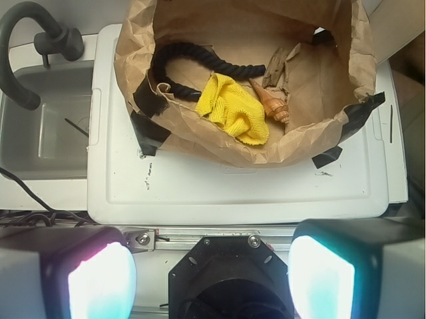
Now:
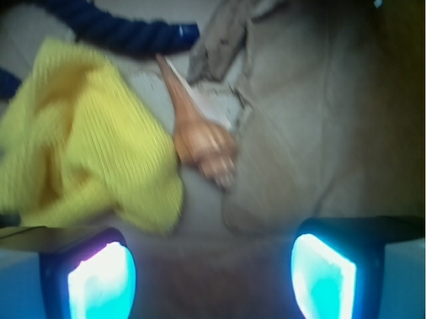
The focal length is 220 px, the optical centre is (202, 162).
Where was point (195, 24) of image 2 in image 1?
[263, 65]
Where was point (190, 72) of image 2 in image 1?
[263, 83]
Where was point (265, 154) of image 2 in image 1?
[298, 113]
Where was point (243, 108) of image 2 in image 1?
[286, 95]
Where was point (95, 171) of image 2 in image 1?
[244, 114]
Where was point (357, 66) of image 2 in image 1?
[332, 73]
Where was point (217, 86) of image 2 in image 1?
[274, 88]
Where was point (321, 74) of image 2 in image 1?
[317, 78]
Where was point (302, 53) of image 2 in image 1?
[308, 71]
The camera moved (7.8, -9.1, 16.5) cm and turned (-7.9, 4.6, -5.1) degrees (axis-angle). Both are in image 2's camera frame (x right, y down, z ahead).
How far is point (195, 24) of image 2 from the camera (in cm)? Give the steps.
Same point in image 1: (263, 65)
Lens distortion: too large to triangulate
Depth by eye ~ 11.6 cm
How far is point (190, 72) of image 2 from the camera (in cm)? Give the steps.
Same point in image 1: (263, 83)
Lens distortion: small
Without the rotation = (263, 83) rotated by (7.9, -4.6, 5.1) degrees = (256, 54)
Shift in x = 256 - 190 = 66 px
Pixels from centre = 256 - 202 = 54 px
Depth = (focal length * move right - pixels from centre * move ahead) / shift = (220 * 7.8 - 54 * 16.5) / 66 = (1716 - 891) / 66 = 825 / 66 = 12.5 cm
